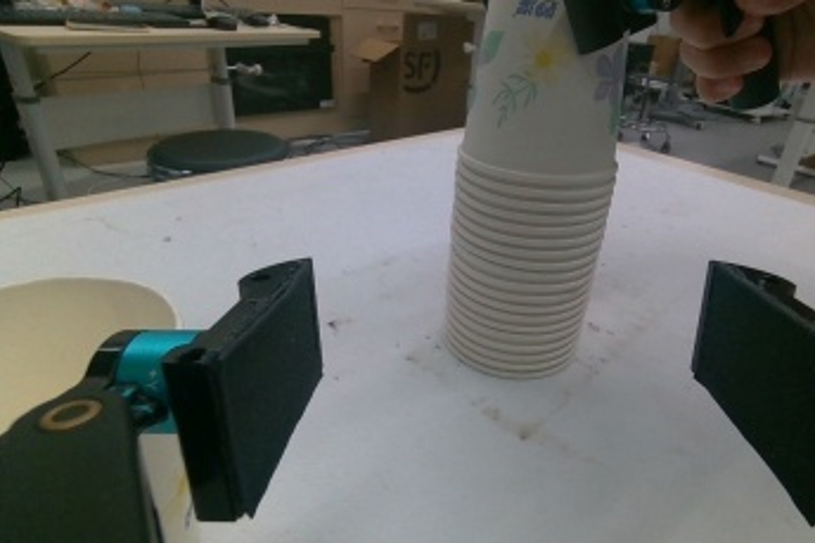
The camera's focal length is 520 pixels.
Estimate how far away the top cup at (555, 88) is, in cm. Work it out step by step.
Actual size: about 5.7 cm
Edge pixels: (476, 76), (618, 98)
Size in pixels = sqrt((618 - 476)^2 + (98 - 76)^2) = 144 px
Depth = focal length * actual size / size in pixels = 520 * 5.7 / 144 = 20.6 cm
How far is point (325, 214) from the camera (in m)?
0.40
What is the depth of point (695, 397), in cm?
25.0
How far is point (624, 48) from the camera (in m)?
0.20
